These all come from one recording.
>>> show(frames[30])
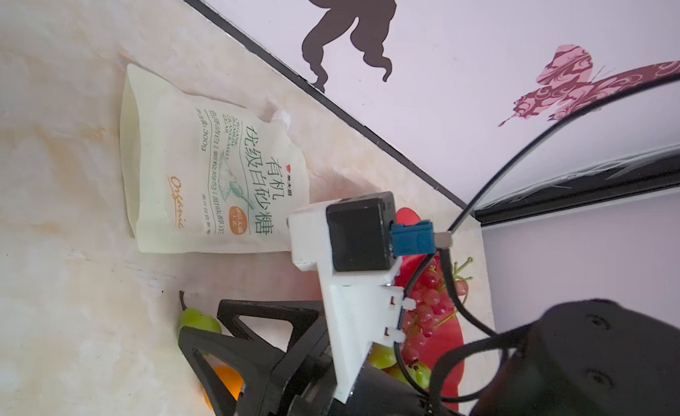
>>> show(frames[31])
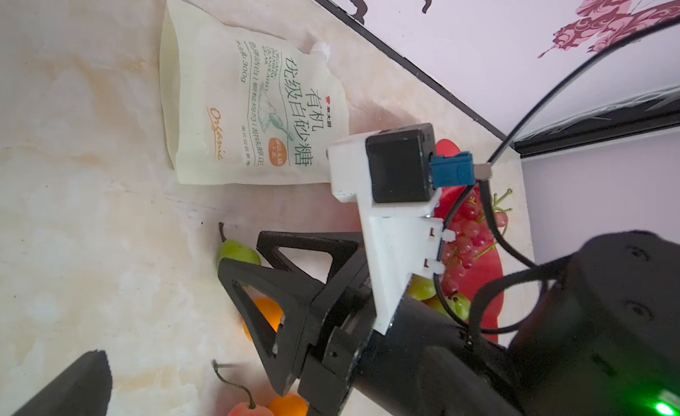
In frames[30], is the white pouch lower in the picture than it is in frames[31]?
yes
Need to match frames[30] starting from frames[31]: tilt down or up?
up
